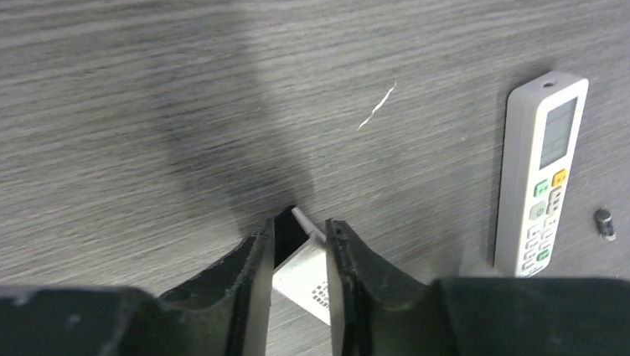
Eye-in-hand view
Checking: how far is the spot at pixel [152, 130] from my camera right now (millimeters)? Looks like 125 mm.
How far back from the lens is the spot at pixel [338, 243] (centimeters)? Around 11.0 cm.
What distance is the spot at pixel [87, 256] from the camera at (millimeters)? The spot at pixel [87, 256] sits about 136 mm away.
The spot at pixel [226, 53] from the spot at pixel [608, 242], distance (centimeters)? About 40.0 cm, straight-line.
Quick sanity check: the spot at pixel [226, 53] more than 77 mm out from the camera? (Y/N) Y
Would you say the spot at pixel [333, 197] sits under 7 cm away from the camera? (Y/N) N
